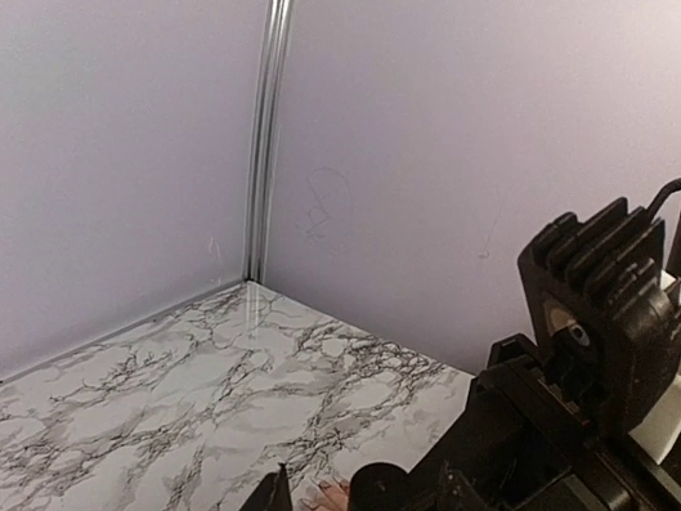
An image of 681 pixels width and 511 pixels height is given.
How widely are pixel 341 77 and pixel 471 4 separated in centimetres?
25.6

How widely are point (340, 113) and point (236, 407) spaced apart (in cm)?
50.4

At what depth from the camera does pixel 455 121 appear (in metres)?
0.63

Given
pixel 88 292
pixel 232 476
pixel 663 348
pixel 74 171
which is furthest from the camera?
pixel 88 292

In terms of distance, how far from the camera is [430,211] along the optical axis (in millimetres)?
685

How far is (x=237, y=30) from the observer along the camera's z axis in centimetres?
68.7

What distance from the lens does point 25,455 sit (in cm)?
36.9

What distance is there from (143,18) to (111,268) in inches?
15.13

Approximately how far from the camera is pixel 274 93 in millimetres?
785

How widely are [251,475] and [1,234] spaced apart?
438 mm

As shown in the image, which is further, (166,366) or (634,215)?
(166,366)

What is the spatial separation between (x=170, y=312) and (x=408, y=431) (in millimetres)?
445

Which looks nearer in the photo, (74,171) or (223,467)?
(223,467)

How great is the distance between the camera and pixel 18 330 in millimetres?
501

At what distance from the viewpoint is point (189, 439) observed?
45.4 cm

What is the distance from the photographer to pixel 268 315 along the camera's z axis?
2.435ft

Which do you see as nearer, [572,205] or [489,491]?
[489,491]

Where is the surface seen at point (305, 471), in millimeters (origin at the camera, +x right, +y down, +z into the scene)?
(-40, 236, 436)

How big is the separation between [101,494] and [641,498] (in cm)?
45.8

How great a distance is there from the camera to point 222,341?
0.65 meters

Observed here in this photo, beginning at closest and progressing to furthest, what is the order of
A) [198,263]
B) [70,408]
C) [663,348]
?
[663,348]
[70,408]
[198,263]

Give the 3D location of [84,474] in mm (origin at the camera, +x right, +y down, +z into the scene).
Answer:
(-278, 231, 371)

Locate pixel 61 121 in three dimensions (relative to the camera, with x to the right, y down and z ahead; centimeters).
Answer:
(-37.6, -18.1, 48.5)
